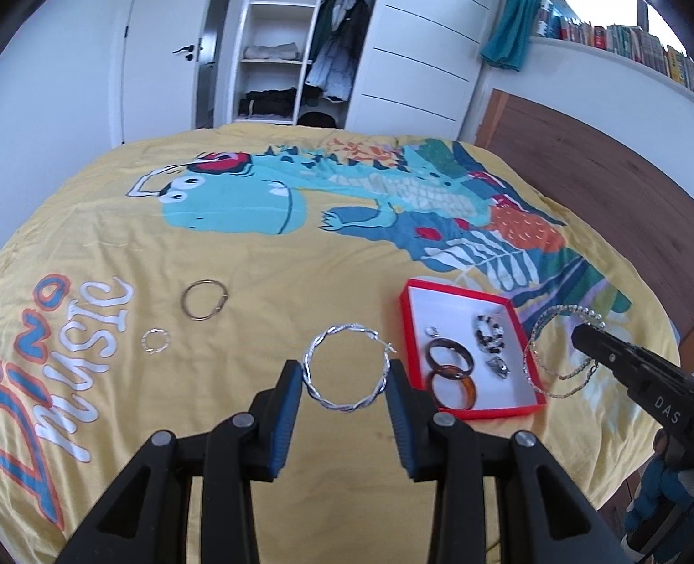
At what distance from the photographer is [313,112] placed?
5.632 feet

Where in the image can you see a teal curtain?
[507,28]

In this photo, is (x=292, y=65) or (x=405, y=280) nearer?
(x=405, y=280)

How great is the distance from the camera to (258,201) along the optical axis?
564 millimetres

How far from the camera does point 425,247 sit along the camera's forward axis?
0.55 m

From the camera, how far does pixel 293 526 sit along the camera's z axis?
0.583 feet

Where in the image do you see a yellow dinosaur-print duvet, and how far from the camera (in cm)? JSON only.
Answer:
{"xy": [266, 270], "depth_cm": 41.7}

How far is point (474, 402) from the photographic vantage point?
0.31 m

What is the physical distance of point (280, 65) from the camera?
1.37 meters

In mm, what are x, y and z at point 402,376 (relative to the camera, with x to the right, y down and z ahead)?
(22, 36, 103)

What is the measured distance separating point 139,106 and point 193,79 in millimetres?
565

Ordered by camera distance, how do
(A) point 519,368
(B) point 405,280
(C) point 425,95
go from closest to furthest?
(A) point 519,368 → (B) point 405,280 → (C) point 425,95

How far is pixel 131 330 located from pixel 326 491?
307 millimetres

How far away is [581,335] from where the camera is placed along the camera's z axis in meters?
0.14

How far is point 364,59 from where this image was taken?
1.14 metres

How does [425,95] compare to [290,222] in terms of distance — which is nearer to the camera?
[290,222]

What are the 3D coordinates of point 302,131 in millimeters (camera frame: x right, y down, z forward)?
(-183, -632, 1042)

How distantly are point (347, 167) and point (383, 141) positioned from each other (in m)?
0.45

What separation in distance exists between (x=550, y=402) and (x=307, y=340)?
0.38m
